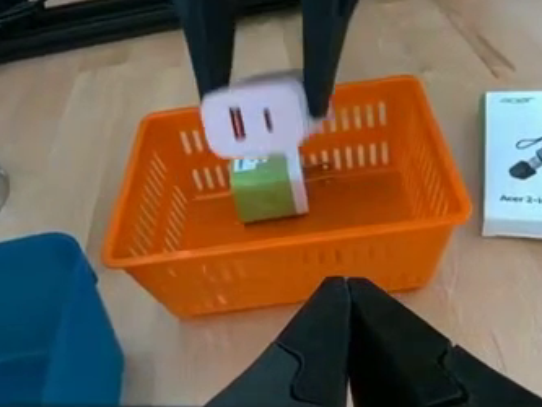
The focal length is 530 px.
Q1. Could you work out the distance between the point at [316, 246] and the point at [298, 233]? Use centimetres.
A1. 7.7 centimetres

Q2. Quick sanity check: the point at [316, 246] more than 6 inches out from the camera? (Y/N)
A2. Y

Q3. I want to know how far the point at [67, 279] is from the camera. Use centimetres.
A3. 23.3 centimetres

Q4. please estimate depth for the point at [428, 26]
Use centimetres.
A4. 44.4 centimetres

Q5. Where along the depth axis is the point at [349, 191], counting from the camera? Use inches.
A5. 12.0 inches

